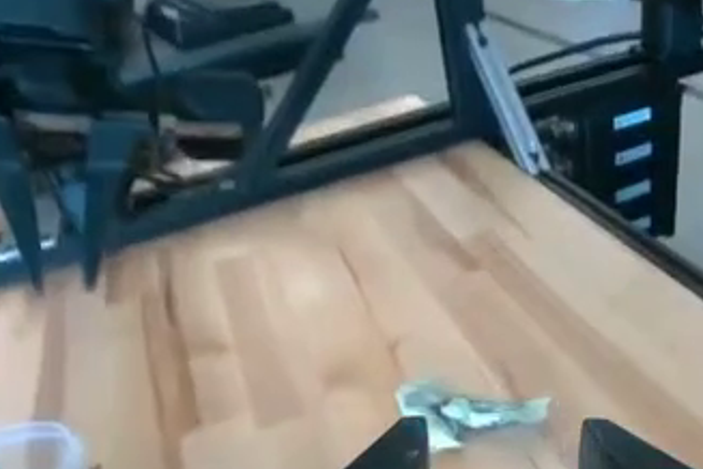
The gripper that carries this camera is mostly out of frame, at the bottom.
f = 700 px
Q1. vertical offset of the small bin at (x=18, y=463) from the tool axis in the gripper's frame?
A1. down 5.0 inches

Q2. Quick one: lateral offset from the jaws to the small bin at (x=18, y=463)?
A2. left 8.8 inches

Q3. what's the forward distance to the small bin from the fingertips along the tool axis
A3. 8.0 inches

